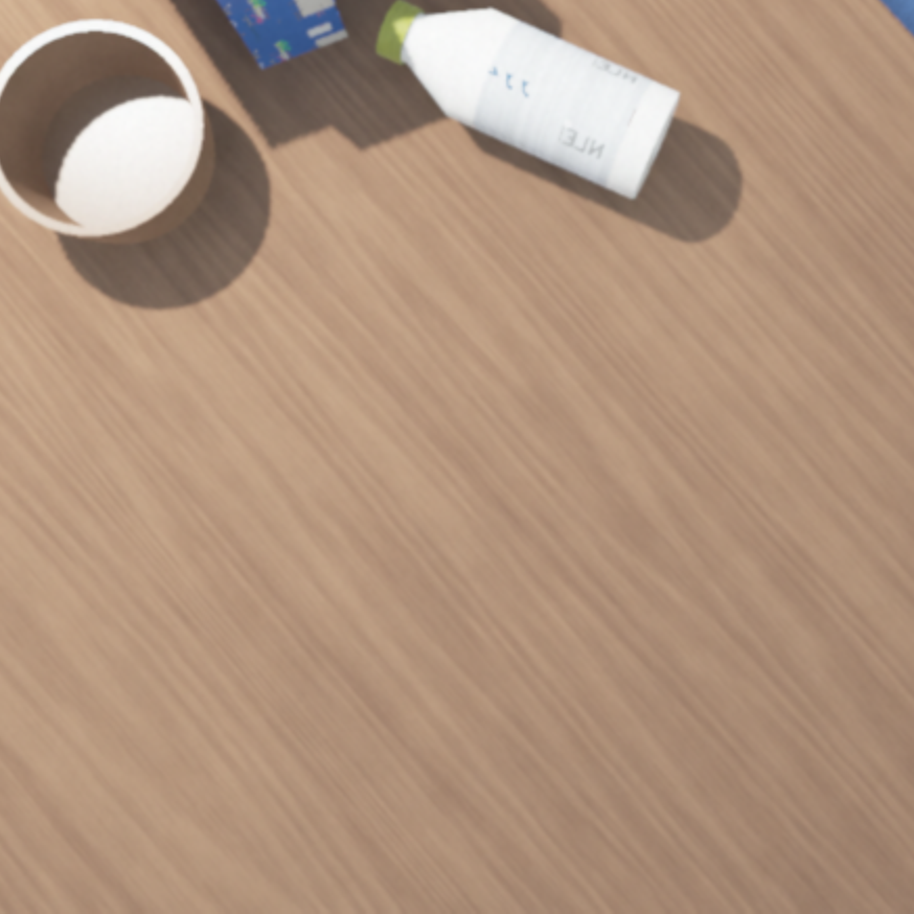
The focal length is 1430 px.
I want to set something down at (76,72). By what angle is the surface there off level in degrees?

81

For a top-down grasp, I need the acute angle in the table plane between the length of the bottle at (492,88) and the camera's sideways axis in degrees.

25

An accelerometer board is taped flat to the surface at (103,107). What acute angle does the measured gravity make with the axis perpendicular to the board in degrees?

0

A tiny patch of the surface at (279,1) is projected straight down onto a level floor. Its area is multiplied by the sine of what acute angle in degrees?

0

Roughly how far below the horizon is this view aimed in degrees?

85

